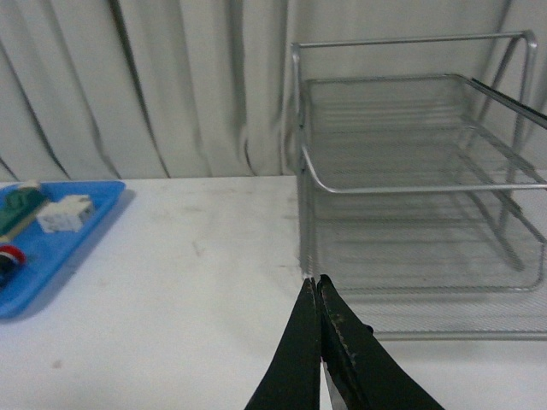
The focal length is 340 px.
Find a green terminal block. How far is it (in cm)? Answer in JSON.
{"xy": [26, 201], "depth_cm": 60.0}
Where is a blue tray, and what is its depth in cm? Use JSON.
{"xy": [46, 251], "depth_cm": 53.1}
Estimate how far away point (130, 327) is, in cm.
40.4
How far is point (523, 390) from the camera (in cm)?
31.3
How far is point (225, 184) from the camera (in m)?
0.685
